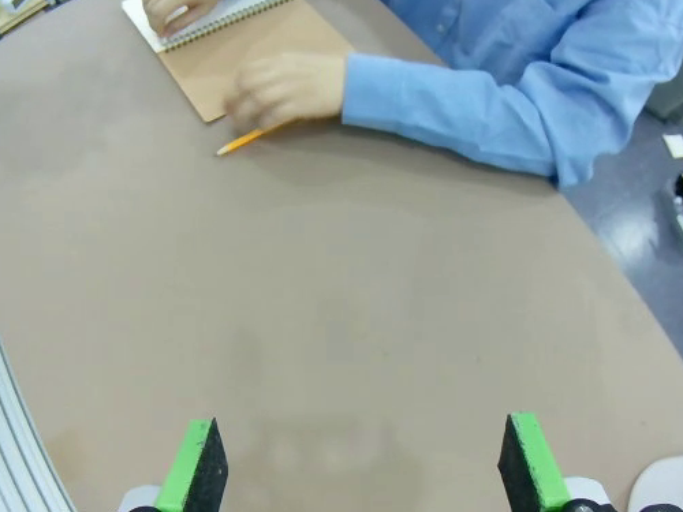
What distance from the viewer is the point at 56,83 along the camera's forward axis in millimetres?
541

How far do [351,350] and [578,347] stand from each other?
0.230 m

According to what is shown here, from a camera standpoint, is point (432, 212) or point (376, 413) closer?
point (376, 413)

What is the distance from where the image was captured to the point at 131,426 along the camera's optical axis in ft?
1.294

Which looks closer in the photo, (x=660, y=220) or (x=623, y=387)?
(x=623, y=387)

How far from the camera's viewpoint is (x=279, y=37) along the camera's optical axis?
0.584 meters

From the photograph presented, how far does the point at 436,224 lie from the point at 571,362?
0.195 m

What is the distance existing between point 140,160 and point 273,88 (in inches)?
6.47

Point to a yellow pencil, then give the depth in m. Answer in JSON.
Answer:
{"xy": [246, 141], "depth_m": 0.509}

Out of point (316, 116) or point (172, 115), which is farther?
point (172, 115)

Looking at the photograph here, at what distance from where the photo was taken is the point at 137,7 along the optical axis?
1.960 feet

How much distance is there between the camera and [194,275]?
1.491ft

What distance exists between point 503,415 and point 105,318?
0.382 m

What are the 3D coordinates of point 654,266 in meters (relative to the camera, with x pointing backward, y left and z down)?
(-1.549, -1.131, 0.023)

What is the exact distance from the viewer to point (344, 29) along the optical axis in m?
0.598

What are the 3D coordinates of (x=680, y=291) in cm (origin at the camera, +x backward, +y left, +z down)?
(-151.8, -124.0, 11.1)

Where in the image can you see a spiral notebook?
[254,52]

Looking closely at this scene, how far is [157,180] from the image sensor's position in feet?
1.614

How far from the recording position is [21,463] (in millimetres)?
488
